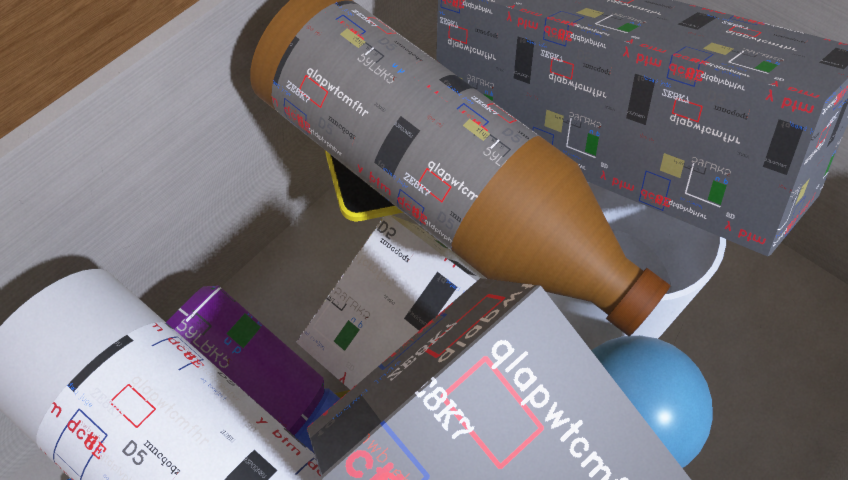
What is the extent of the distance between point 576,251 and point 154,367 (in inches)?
7.47

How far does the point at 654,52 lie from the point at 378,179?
13.6cm

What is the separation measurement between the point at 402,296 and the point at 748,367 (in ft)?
0.81

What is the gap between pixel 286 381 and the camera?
40.8 centimetres

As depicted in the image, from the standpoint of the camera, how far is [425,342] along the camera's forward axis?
29.0 centimetres

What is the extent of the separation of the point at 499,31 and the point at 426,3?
159mm

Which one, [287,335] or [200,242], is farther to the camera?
[287,335]

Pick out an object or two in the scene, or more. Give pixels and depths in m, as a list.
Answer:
- bottle [447, 156]: 0.329 m

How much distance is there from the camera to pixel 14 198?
0.33 m

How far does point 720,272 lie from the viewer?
0.54 meters

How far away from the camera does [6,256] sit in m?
0.35

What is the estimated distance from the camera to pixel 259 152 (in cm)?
46.3

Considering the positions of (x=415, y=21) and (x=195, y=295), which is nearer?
(x=195, y=295)

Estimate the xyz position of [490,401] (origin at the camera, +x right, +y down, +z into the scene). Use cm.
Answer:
(2.2, 5.4, 25.1)

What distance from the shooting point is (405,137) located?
13.17 inches

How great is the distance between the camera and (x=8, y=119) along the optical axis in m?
1.51

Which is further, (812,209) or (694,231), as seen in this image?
(812,209)

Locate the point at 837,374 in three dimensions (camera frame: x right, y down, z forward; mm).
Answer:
(278, 91, 500)
